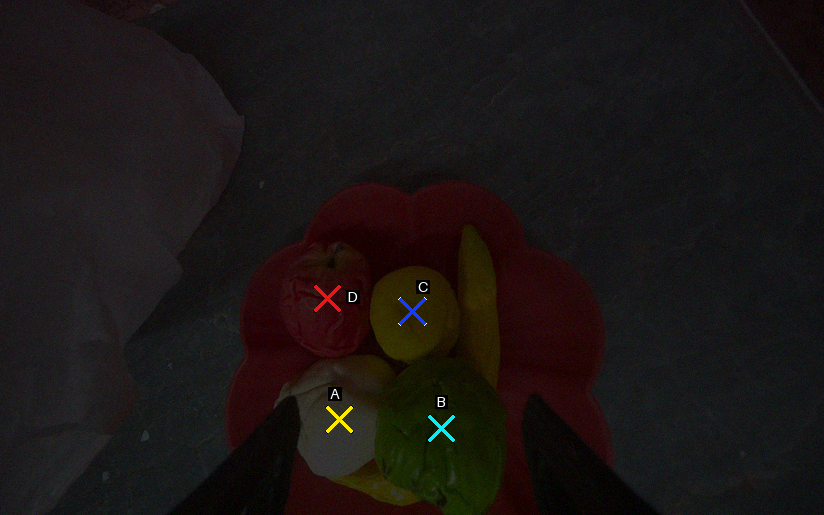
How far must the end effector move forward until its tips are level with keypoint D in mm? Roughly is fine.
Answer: Approx. 86 mm.
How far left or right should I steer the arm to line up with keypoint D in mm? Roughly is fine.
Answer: Left: 47 mm.
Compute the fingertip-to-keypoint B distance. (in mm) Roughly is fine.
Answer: Approx. 55 mm.
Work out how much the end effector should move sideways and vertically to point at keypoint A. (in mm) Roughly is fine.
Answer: Left: 39 mm / down: 74 mm.
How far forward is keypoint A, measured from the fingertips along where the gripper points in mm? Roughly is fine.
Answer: Approx. 51 mm.
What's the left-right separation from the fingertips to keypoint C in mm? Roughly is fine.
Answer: Right: 5 mm.
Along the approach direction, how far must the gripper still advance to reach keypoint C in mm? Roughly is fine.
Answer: Approx. 85 mm.
